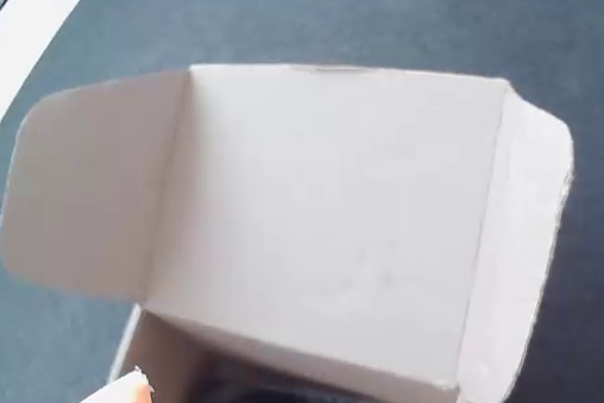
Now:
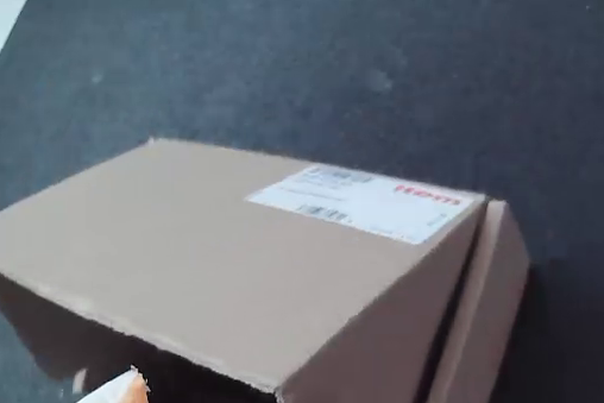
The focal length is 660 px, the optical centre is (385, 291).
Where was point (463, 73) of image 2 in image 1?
hidden
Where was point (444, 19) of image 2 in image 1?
hidden
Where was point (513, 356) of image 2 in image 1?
out of view
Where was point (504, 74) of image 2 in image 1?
hidden
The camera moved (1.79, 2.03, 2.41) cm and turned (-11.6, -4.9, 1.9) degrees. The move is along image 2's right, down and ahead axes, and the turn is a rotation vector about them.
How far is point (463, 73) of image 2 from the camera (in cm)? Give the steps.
In image 1: hidden, so can't triangulate
Depth by eye ≈ 34.1 cm
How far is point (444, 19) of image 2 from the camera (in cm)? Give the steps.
In image 1: hidden, so can't triangulate
Depth by eye ≈ 35.2 cm
